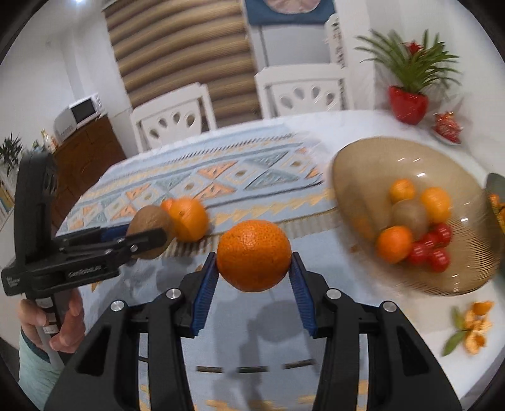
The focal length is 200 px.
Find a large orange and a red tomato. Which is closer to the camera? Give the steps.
Large orange: pixel (255, 248), depth ~ 10.2 cm
Red tomato: pixel (414, 260), depth ~ 15.6 cm
Compare the depths: 10.2 < 15.6
Closer: large orange
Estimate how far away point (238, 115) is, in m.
1.696
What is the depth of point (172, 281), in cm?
21.4
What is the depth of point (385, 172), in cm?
26.2
